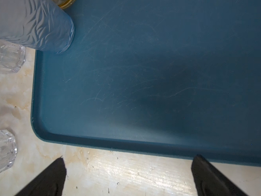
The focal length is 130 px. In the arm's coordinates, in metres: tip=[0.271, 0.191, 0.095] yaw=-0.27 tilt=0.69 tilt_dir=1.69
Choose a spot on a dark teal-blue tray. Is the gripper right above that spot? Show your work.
Dark teal-blue tray: pixel (170, 56)
Spot straight below the gripper: (145, 139)
Offset right in the picture ≈ 0.035 m
Offset up in the picture ≈ 0.096 m
Picture right, in the arm's axes = (cos(yaw), sin(yaw)) = (cos(-0.27), sin(-0.27)) = (0.964, -0.267)
Picture up, in the arm's axes = (-sin(yaw), cos(yaw)) = (0.267, 0.964)
Move = offset right × picture right + offset up × picture up = 0.035 × (0.964, -0.267) + 0.096 × (0.267, 0.964) = (0.059, 0.083) m
New position = tip + move = (0.271, 0.191) + (0.059, 0.083) = (0.330, 0.274) m
Distance to move = √(0.059² + 0.083²) = 0.102 m
Lined up (within 0.02 m)? 0.102 ≥ 0.02, so no
